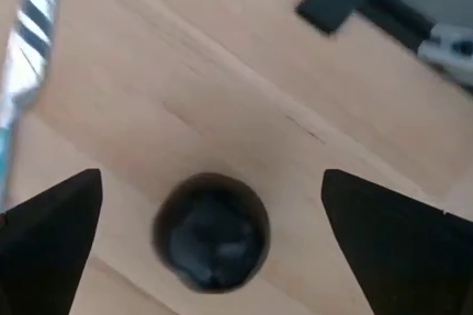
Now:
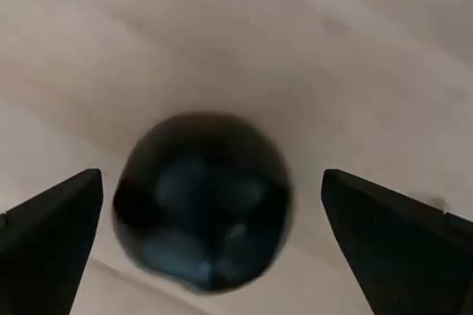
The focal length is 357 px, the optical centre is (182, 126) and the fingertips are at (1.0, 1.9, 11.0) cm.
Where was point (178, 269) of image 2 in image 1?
[191, 267]
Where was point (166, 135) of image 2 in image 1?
[194, 187]
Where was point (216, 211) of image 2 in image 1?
[219, 230]
